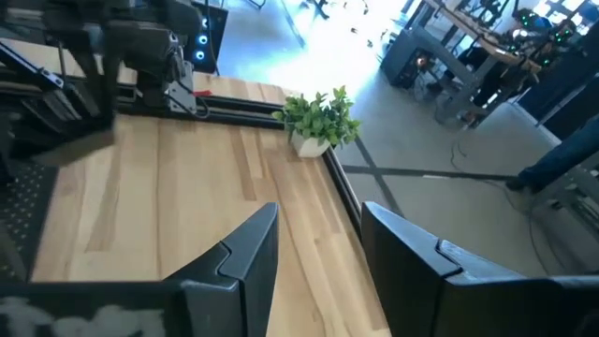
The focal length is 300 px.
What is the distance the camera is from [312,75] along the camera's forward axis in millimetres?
2911

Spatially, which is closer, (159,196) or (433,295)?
(433,295)

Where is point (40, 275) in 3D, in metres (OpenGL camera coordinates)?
(-0.302, -0.129, -0.355)

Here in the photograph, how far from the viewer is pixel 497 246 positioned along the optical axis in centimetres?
215.6

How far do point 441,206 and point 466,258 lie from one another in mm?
2408

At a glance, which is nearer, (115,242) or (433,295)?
(433,295)

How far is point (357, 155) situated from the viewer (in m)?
2.270

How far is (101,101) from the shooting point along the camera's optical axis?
0.955ft

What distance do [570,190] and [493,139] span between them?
1.112m

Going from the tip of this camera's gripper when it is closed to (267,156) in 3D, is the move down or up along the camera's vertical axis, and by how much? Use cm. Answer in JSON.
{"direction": "up", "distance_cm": 3.8}

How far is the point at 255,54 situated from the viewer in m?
2.771

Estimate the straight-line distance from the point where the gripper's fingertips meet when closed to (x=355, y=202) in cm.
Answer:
52.8

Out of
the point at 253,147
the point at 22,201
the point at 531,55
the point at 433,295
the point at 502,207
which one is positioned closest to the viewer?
the point at 433,295

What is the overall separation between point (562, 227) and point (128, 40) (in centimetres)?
352.7

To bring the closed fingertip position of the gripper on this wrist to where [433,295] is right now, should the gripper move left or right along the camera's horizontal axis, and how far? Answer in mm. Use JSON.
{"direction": "right", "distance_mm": 17}

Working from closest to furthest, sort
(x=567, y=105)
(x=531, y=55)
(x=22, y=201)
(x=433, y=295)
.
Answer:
(x=433, y=295) → (x=22, y=201) → (x=531, y=55) → (x=567, y=105)

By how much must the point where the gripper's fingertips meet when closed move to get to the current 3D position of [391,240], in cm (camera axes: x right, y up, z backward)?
(1.4, -0.1, 2.9)

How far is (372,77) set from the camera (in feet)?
11.316

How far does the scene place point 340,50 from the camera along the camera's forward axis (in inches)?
145.06

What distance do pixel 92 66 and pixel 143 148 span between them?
0.283 meters

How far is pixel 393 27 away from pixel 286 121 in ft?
14.837

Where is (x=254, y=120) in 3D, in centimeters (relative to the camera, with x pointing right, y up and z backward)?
(-9.7, 10.2, -68.0)

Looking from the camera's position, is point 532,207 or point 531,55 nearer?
point 532,207

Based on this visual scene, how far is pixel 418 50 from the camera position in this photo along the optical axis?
3.290m

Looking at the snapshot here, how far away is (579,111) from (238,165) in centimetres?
489.3

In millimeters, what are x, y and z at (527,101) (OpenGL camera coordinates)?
(3174, 893, -4160)

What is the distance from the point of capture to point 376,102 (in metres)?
3.030
